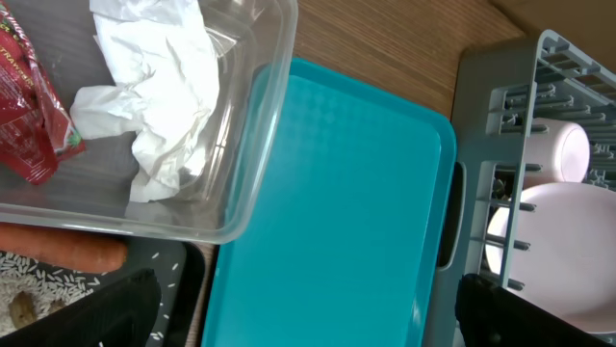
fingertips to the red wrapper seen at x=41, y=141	22.7 centimeters.
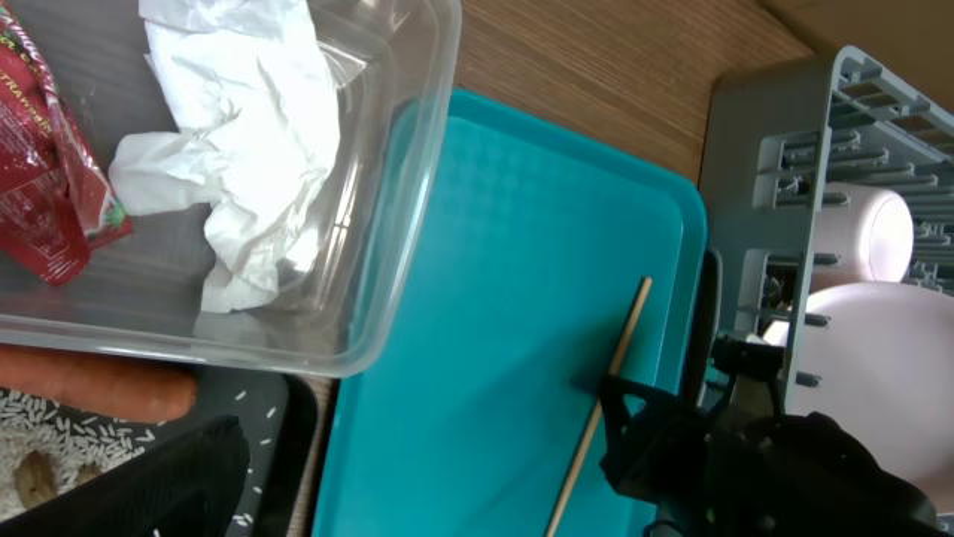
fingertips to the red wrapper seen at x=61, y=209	22.9 centimeters.
